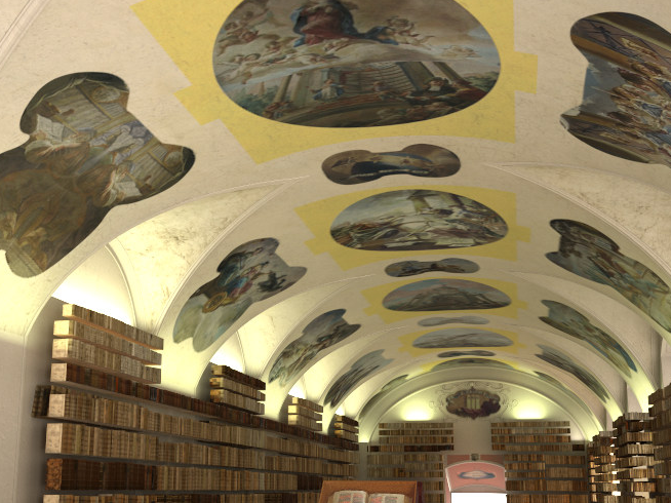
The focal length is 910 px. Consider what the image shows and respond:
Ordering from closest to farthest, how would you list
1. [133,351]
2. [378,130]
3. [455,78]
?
[455,78] → [378,130] → [133,351]

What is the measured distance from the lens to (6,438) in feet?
43.8

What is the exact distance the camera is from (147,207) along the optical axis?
1494cm

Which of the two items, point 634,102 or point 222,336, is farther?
point 222,336

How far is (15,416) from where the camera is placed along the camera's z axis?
1363 cm

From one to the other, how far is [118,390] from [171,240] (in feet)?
10.5

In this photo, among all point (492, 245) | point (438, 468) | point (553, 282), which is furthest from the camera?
point (438, 468)

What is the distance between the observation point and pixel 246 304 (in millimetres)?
21501

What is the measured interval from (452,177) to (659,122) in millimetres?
5415

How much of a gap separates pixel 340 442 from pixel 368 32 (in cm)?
2661

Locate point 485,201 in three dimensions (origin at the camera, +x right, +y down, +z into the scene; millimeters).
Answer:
(2918, -962, 17927)

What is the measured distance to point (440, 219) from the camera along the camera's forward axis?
19517 mm

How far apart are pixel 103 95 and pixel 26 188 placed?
1.79 m

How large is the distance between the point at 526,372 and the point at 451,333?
9316mm

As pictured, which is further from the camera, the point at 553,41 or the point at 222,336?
the point at 222,336

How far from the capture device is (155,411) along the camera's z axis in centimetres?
1906

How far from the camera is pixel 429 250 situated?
22166 mm

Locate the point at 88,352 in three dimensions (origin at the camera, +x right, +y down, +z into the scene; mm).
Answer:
(-4122, 1687, 14969)

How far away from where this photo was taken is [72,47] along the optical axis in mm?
10612

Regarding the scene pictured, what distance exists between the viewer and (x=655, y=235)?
53.6 feet

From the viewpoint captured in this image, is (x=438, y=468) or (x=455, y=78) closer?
(x=455, y=78)

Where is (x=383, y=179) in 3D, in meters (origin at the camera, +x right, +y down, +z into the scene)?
(0.88, -1.34, 17.03)

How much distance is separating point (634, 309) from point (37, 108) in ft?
46.5
